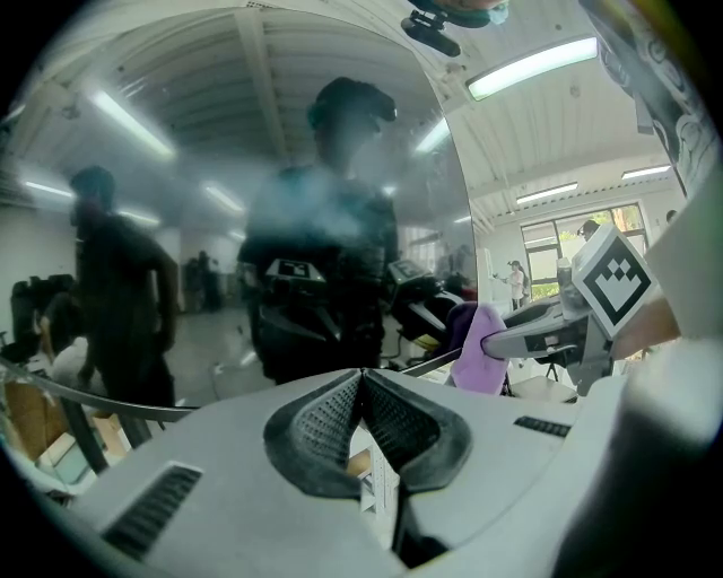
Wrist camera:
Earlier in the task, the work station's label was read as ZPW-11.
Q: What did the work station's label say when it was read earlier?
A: The work station's label said ZPW-11.
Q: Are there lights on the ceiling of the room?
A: Yes, there are.
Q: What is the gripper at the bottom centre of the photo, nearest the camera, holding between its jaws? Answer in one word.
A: Nothing
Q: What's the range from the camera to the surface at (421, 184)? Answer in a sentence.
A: That's 7.1 in.
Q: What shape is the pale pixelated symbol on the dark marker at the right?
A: The symbol is shaped like a heart.
